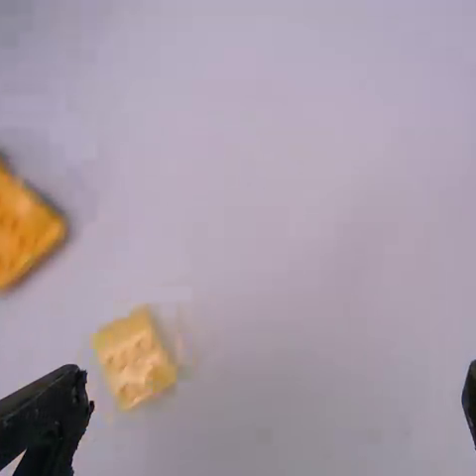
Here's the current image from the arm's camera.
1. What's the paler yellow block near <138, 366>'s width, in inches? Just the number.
1.2
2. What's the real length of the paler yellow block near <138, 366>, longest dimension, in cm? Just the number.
4.3
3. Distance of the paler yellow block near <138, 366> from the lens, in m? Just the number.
0.196
